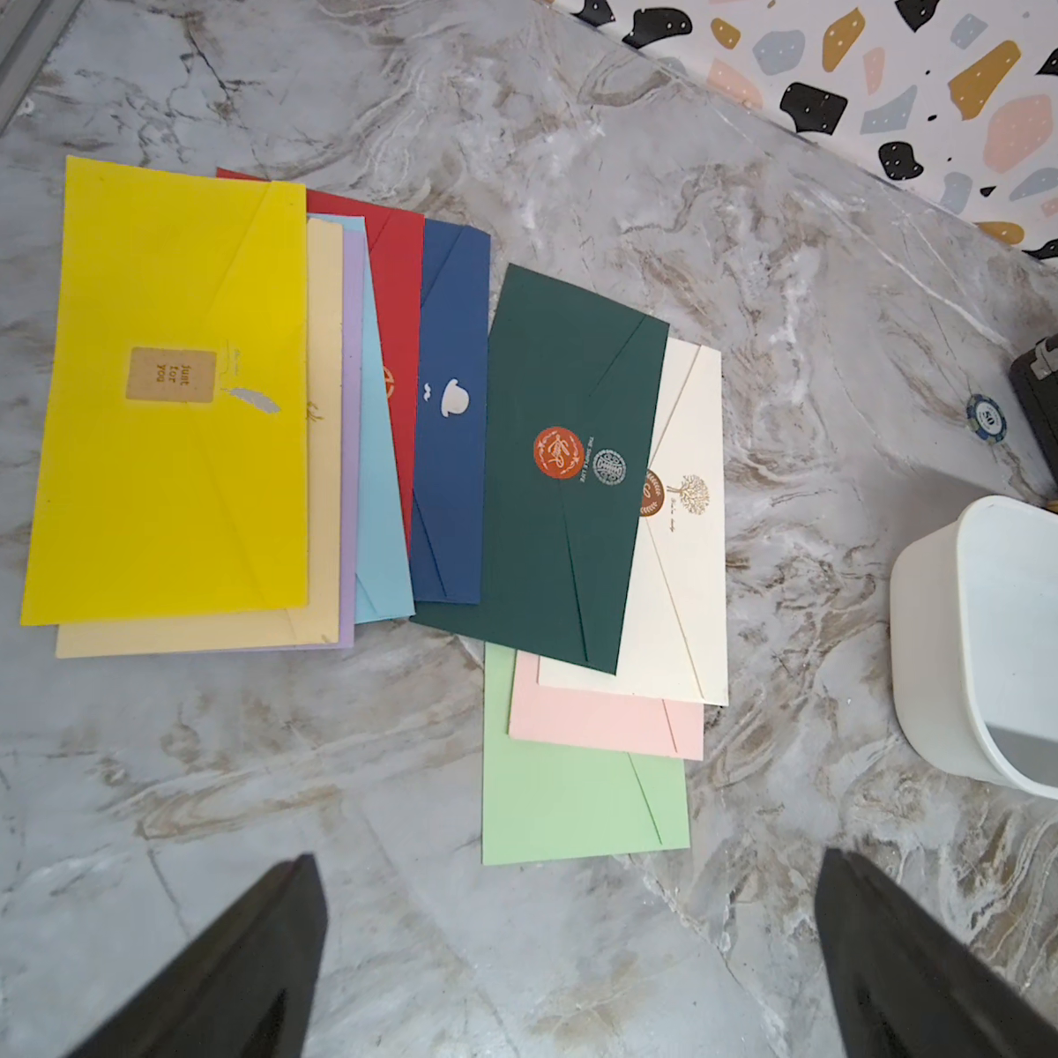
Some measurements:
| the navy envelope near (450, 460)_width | 0.036 meters |
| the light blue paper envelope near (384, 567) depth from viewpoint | 0.288 meters |
